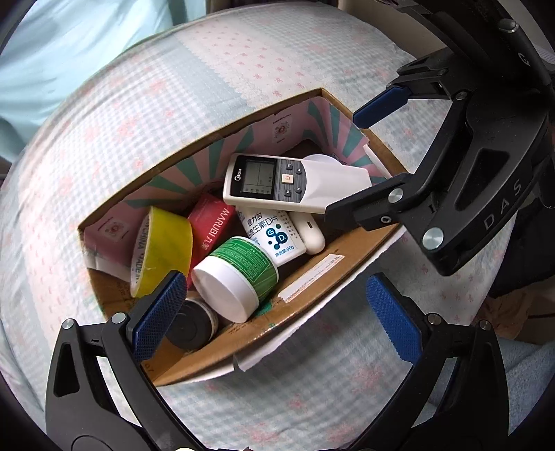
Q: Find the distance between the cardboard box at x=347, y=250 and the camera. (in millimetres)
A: The cardboard box at x=347, y=250 sits about 196 millimetres away.
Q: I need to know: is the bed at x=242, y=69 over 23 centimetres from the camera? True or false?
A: true
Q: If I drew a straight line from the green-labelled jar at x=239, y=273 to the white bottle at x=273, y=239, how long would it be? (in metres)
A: 0.056 metres
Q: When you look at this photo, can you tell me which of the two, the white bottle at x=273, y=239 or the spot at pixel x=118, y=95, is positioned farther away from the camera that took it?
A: That would be the spot at pixel x=118, y=95.
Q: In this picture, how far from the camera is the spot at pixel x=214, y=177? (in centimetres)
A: Around 24.5 centimetres.
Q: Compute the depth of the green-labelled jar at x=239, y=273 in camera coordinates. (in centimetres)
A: The depth is 18.0 centimetres.
